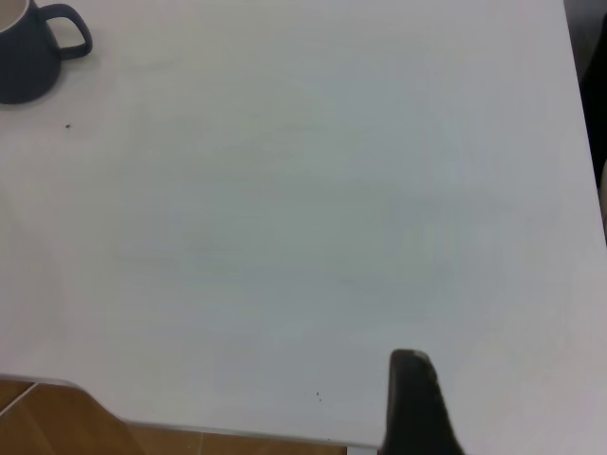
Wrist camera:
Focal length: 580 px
Where along the depth axis is point 92,47, counting from the camera? 61.3 cm
What depth would a depth sensor at the camera report for point 579,118? 60.2 cm
Please verify whether the lens is less than 36 cm from point 541,201. Reply YES or NO. NO
Depth to point 354,46, please. 63.9 cm
How far would I have to move to get from point 579,118 to point 379,401 in a straight line? 36.6 cm
How far does the camera sit from point 379,401? 46.6 cm
